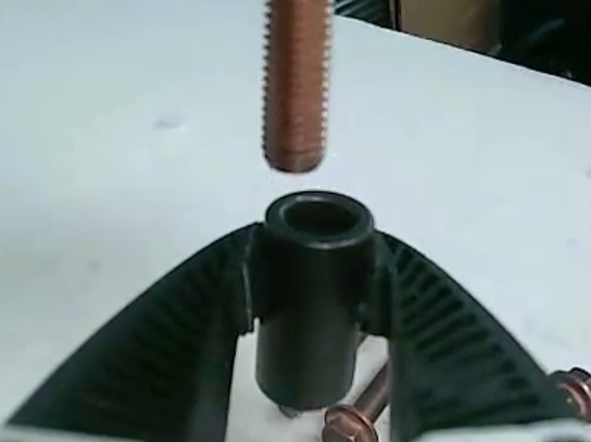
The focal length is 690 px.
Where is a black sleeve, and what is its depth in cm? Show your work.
Position in the image: (316, 299)
Edge pixels: (263, 289), (364, 314)
Span in pixels = sqrt((364 - 263)**2 + (314 - 289)**2) = 104 px
Actual span ~ 1.9 cm
Depth = focal length * actual span / span in pixels = 690 * 1.9 / 104 = 12.6 cm
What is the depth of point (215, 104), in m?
0.469
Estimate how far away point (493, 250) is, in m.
0.345
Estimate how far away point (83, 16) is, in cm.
59.6
